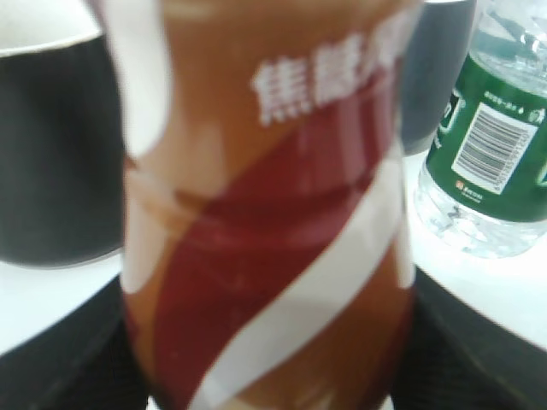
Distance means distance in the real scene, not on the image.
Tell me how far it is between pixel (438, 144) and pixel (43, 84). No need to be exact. ~5 inches
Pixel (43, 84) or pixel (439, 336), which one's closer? pixel (439, 336)
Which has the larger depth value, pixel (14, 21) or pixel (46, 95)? pixel (14, 21)
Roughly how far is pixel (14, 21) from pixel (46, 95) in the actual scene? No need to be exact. ~3 inches
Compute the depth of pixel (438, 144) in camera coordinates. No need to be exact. ~7 inches
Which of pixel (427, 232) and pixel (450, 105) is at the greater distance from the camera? pixel (427, 232)
